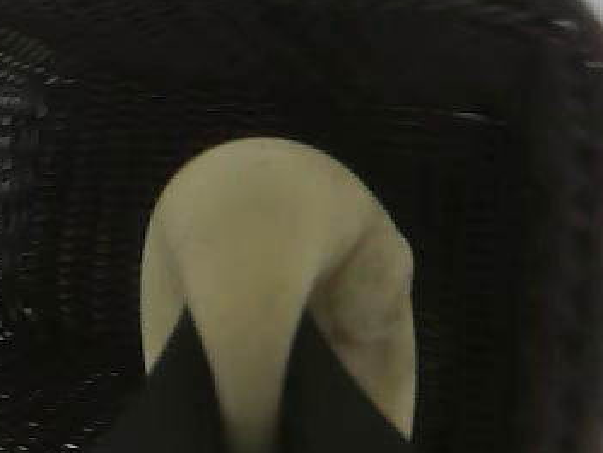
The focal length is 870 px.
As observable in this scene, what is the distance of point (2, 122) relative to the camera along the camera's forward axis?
1.324ft

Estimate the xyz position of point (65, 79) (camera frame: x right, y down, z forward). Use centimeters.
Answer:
(-11.3, -7.0, 41.0)

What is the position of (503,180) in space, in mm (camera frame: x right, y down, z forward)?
(74, -17, 331)

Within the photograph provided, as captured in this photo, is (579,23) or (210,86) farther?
(210,86)

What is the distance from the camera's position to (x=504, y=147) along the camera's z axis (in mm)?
332

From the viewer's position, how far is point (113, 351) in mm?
385

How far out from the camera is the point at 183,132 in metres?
0.384

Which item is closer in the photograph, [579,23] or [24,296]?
[579,23]

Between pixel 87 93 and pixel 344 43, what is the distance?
16.0cm

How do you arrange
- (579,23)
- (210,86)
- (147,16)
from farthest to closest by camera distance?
(210,86)
(147,16)
(579,23)

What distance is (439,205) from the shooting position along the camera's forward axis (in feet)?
1.110

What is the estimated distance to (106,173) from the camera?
1.301 ft

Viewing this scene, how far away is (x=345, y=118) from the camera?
35.5 cm

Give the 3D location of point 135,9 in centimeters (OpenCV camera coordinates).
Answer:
(-5.7, -7.5, 29.3)

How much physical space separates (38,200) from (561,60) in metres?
0.260

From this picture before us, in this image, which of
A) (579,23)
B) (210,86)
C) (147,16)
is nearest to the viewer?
(579,23)

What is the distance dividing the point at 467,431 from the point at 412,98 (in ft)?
0.401

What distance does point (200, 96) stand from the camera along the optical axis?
382 mm

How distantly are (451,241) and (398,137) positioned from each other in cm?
4.5

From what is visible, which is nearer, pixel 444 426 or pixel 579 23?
pixel 579 23

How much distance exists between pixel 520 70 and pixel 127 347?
0.206m

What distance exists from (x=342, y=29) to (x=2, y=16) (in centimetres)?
15.2

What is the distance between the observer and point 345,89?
34.3 cm
